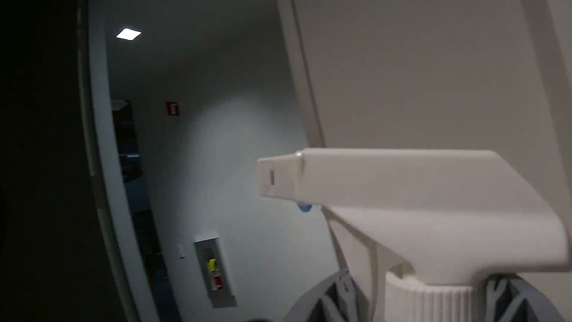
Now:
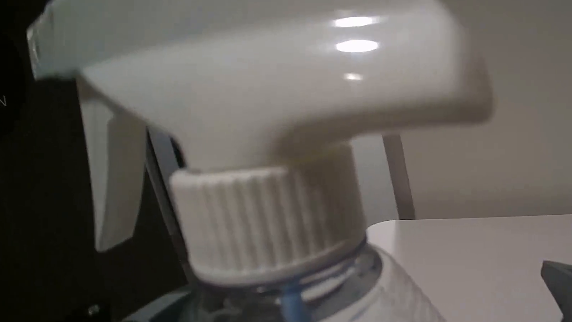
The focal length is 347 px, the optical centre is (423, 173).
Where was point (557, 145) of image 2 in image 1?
hidden
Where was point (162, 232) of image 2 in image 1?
out of view
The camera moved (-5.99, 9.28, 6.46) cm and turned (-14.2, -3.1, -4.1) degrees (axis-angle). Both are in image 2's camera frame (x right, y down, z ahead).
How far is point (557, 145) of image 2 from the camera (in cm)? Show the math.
Same point in image 1: hidden, so can't triangulate
Depth by eye ≈ 59.0 cm
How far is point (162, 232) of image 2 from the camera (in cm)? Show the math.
Same point in image 1: out of view, so can't triangulate
Depth by eye ≈ 104.5 cm
